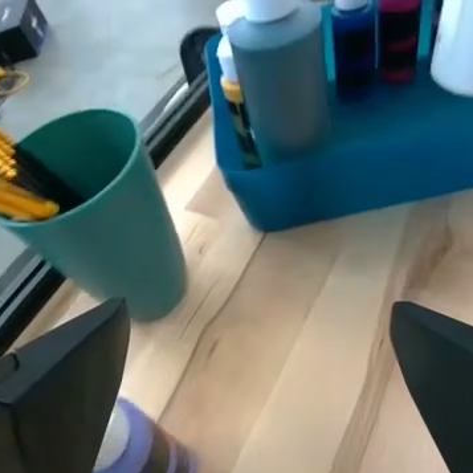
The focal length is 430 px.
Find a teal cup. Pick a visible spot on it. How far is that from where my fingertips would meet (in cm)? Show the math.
Where the fingertips would meet: at (262, 317), depth ≈ 11.0 cm
Teal cup: at (107, 243), depth ≈ 21.3 cm
Forward = object depth − fingertip depth = 21.3 − 11.0 = 10.3 cm
Right of the fingertips ≈ -6.7 cm
Down from the fingertips ≈ -1.9 cm
Total distance = √(forward² + right² + down²) = √(10.3² + (-6.7)² + (-1.9)²) = 12.4 cm
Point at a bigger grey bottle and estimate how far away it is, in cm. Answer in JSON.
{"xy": [276, 37], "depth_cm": 20.7}
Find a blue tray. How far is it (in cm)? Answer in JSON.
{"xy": [425, 143], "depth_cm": 25.1}
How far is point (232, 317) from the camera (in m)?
0.276
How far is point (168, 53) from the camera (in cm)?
231.0
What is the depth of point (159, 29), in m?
2.506
